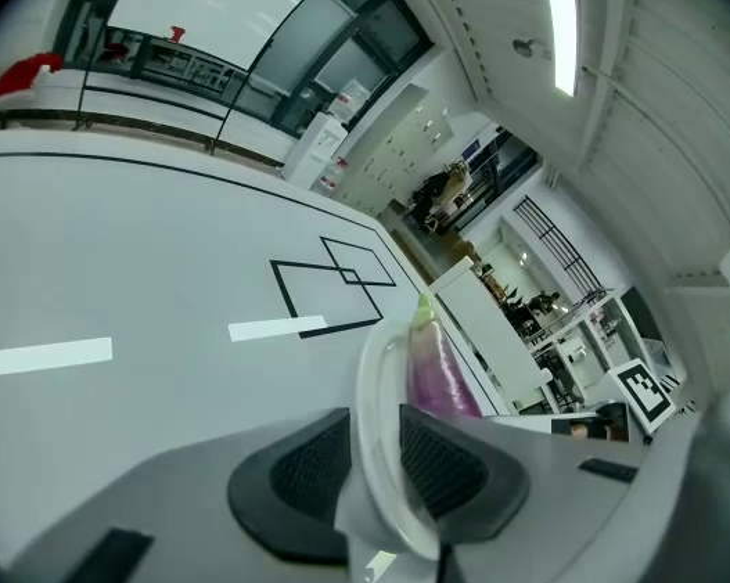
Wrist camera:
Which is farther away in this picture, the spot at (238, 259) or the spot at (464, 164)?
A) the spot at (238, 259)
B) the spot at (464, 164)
B
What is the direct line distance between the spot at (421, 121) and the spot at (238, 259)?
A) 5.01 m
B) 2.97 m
B
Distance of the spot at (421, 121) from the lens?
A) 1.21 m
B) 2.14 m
B
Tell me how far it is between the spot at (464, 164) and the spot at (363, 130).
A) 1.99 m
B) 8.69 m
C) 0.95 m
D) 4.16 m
A
